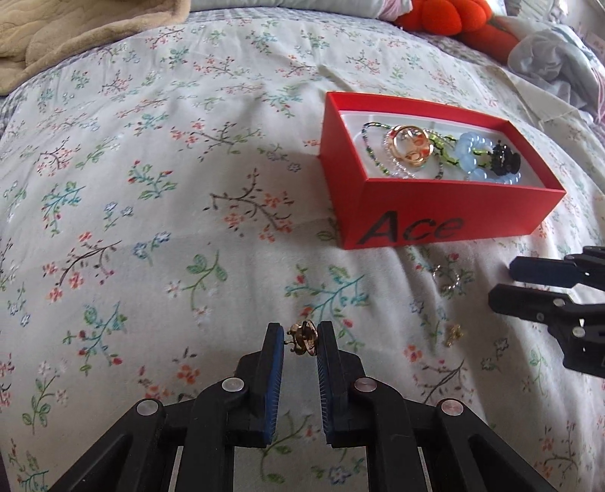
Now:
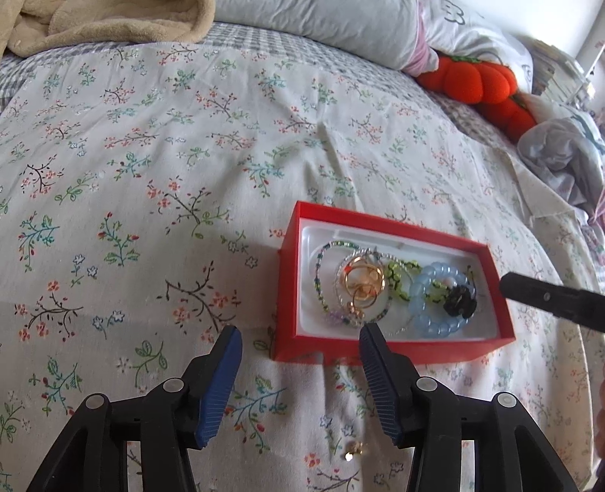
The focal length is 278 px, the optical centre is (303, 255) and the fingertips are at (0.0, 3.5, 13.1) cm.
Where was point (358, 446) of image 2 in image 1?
[456, 329]
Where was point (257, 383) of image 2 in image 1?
[332, 274]
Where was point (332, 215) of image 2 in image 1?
[366, 101]
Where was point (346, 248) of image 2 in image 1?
[384, 129]
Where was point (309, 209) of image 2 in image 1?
[342, 98]
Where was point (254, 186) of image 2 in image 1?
[277, 110]
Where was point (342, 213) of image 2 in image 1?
[374, 98]
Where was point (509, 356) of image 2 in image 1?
[562, 229]
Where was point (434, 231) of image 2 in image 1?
[461, 110]
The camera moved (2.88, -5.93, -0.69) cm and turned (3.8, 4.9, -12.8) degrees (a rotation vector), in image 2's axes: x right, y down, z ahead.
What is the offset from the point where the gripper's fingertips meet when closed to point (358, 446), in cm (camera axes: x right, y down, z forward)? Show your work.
In image 1: (456, 329)
Lens distortion: too large to triangulate
Depth ~ 15.6 cm
Right of the camera ~ 3.8 cm
Down from the camera ~ 13.2 cm
From the fingertips = (right, down, depth) - fingertips = (3.8, 13.2, 15.6) - (0.0, 3.5, 13.1) = (3.8, 9.7, 2.5) cm
Would the fingertips close on that exact spot? no
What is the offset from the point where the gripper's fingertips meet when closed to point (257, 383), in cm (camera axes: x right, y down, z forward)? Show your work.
In image 1: (332, 274)
Lens distortion: too large to triangulate
Depth ~ 16.2 cm
Right of the camera ~ -2.9 cm
Down from the camera ~ 8.2 cm
From the fingertips = (right, down, depth) - fingertips = (-2.9, 8.2, 16.2) - (0.0, 3.5, 13.1) = (-2.9, 4.7, 3.1) cm
Would the fingertips close on that exact spot? no
